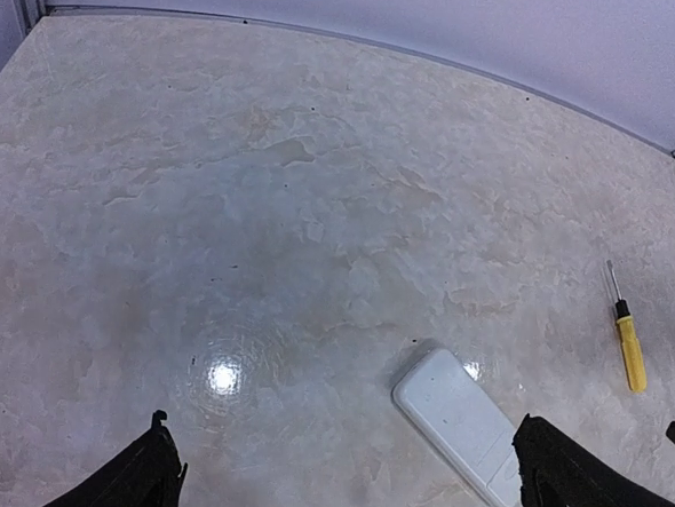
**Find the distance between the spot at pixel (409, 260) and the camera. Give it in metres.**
The spot at pixel (409, 260) sits about 0.324m away.

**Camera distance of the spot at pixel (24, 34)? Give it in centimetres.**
Estimated at 35.7cm.

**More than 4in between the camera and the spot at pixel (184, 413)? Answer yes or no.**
Yes

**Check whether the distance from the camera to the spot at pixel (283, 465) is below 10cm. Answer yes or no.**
No

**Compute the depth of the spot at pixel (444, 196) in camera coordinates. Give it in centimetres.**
The depth is 36.5cm.

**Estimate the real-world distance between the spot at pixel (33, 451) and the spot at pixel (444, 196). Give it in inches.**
Approximately 15.3in.

